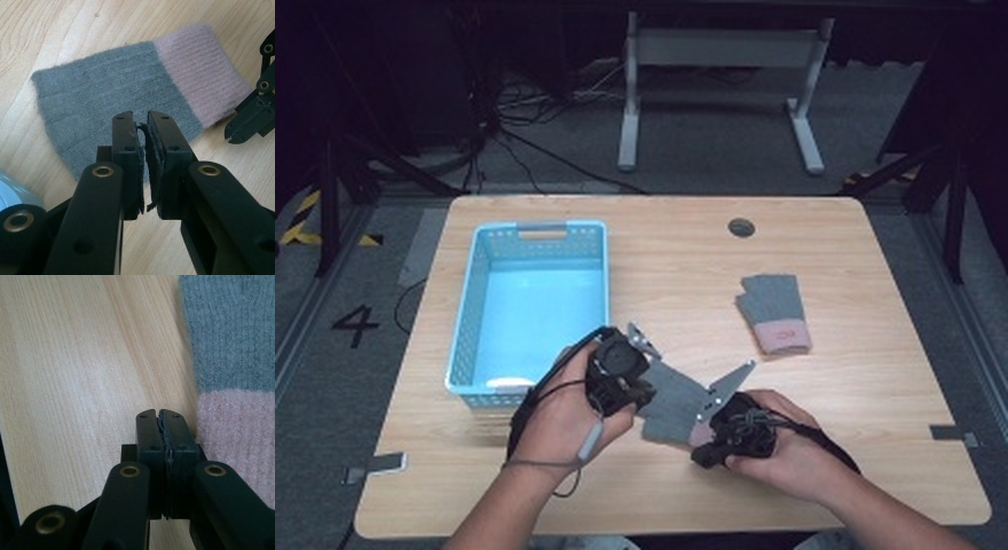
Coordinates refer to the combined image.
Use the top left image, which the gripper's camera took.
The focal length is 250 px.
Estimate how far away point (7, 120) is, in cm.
19.1
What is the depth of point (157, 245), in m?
0.18
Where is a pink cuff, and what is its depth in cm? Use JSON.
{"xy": [203, 75], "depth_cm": 20.6}
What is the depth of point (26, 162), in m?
0.19
